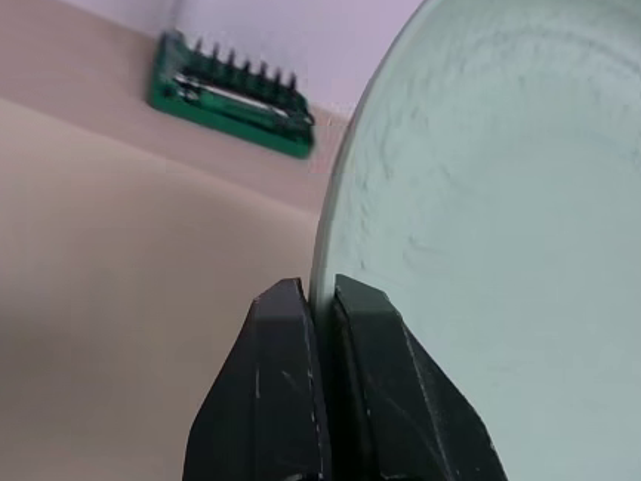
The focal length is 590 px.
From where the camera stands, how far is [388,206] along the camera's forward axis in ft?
0.408

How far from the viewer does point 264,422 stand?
0.064 m

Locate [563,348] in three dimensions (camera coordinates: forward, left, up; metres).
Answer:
(0.148, -0.059, -0.026)

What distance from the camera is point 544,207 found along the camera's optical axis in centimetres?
15.1

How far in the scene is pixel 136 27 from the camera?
57.2 centimetres

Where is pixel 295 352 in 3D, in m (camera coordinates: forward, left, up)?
(0.074, 0.003, -0.014)

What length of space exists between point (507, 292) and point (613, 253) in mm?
41

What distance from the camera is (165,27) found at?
1.844 feet

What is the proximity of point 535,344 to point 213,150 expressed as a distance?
0.378m

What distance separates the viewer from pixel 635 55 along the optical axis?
0.564ft

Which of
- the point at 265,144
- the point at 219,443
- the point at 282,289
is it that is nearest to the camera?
the point at 219,443

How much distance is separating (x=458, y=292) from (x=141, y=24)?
0.536 metres

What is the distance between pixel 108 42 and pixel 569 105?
48.1cm

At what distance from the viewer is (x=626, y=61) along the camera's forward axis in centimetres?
17.1

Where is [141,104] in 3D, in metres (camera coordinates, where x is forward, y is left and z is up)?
(0.479, 0.151, 0.115)

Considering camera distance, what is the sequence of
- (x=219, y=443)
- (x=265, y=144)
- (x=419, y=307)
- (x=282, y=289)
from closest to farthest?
(x=219, y=443) → (x=282, y=289) → (x=419, y=307) → (x=265, y=144)

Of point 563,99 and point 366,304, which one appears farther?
point 563,99

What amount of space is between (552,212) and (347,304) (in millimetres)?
89

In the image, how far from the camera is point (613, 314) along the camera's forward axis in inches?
6.27

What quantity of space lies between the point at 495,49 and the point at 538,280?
2.22 inches

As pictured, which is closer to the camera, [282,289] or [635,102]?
[282,289]

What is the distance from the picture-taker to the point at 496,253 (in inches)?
5.54

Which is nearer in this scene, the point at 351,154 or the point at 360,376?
the point at 360,376
